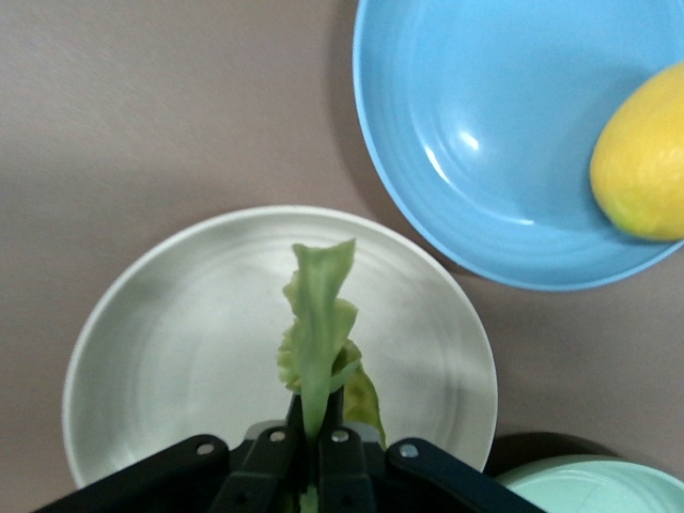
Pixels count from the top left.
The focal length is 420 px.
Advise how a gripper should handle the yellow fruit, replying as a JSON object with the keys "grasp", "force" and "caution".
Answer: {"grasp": "close the fingers around the middle from opposite sides", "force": "gentle but firm", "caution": "its rounded surface may roll or slip, and the fingers should avoid hitting the dish rim"}
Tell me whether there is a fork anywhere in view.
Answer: No, there isn't one.
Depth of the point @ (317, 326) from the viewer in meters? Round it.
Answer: 0.14m
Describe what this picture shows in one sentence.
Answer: A black gripper holds a pale green, leafy piece over a whitish plate, with a blue dish holding a yellow lemon-like fruit at the upper right and part of a mint-green dish at the lower right, all on a greyish-brown surface.
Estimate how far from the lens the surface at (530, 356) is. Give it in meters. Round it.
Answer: 0.22m
